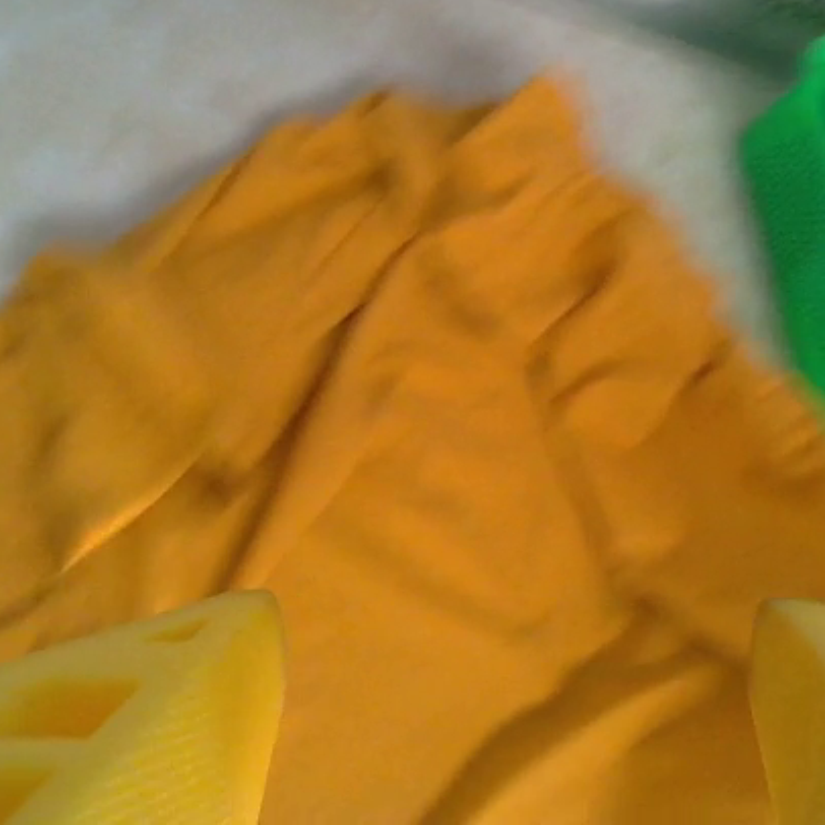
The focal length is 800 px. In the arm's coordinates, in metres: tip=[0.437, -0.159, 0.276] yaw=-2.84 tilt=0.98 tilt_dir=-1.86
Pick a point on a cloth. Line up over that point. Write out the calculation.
Cloth: pixel (409, 378)
Spot straight below the gripper: (58, 605)
Error right in the picture ≈ 0.138 m
Error up in the picture ≈ 0.107 m
Picture right, in the arm's axes = (cos(yaw), sin(yaw)) = (cos(-2.84), sin(-2.84)) = (-0.955, -0.297)
Picture up, in the arm's axes = (-sin(yaw), cos(yaw)) = (0.297, -0.955)
Move = error right · picture right + error up · picture up = 0.138 · (-0.955, -0.297) + 0.107 · (0.297, -0.955) = (-0.100, -0.143) m
New position = tip + move = (0.437, -0.159) + (-0.100, -0.143) = (0.337, -0.302) m
Length of the move = √((-0.100)² + (-0.143)²) = 0.174 m
Lined up before moving (within 0.02 m)? 0.174 ≥ 0.02, so no
